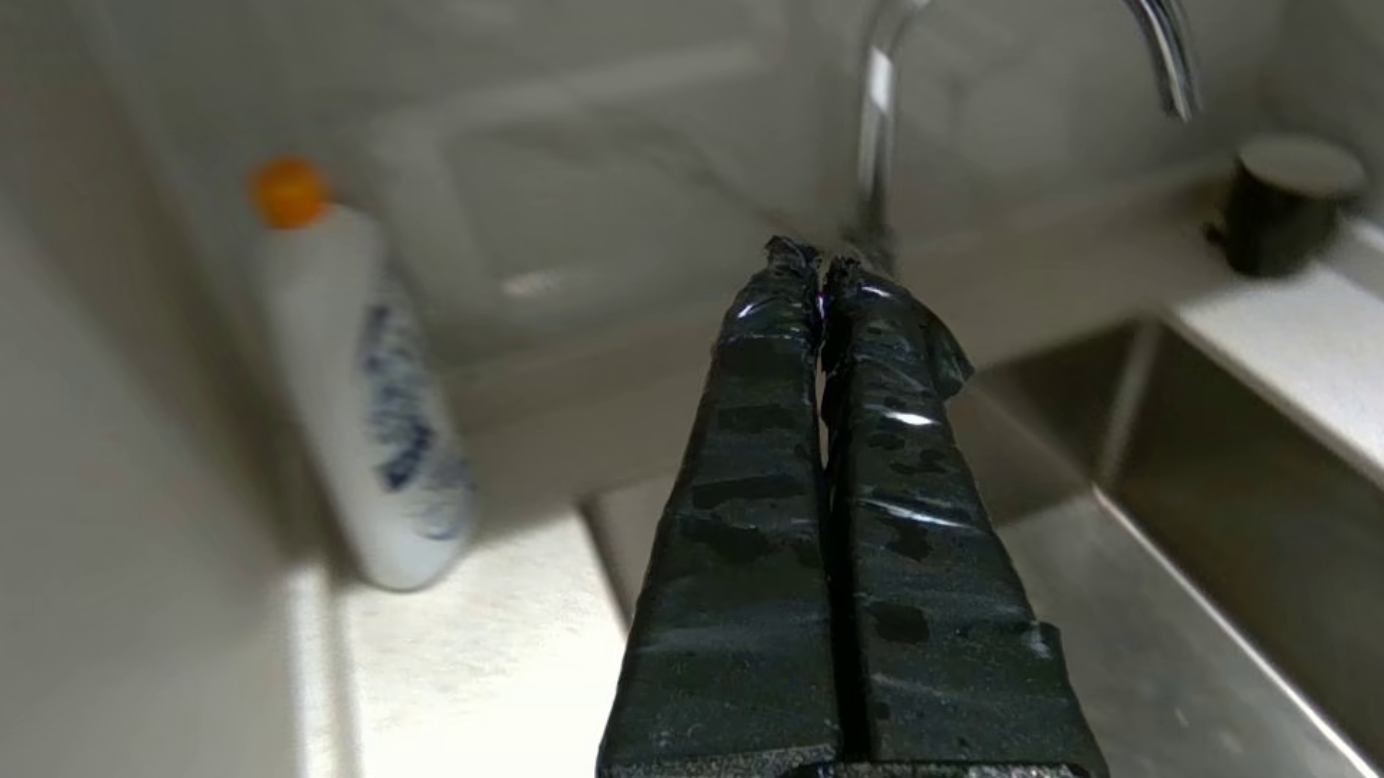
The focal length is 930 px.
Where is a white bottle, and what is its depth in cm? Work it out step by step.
Pixel: (366, 395)
Opposite edges: (289, 395), (422, 347)
Apparent size = sqrt((422 - 289)^2 + (395 - 347)^2) = 141 px
Actual size: about 7.1 cm
Distance = focal length * actual size / apparent size = 930 * 7.1 / 141 = 46.8 cm
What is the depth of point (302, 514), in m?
0.566
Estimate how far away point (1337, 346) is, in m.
0.691
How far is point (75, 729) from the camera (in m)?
0.288
